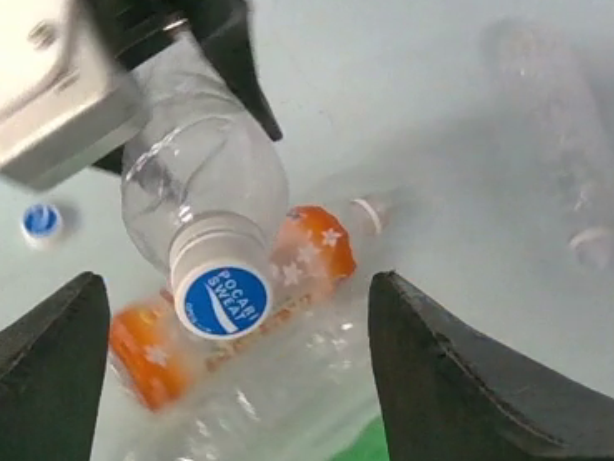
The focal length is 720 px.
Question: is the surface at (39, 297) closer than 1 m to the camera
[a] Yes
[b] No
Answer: a

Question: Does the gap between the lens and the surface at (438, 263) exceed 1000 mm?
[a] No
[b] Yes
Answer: a

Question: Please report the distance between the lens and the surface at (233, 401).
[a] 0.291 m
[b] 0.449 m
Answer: b

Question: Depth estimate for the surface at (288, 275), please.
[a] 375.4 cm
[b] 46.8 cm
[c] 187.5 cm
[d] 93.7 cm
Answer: b

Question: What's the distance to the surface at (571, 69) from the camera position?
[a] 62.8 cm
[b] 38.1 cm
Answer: a

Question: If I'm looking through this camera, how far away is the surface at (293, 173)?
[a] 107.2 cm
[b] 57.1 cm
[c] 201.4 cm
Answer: b

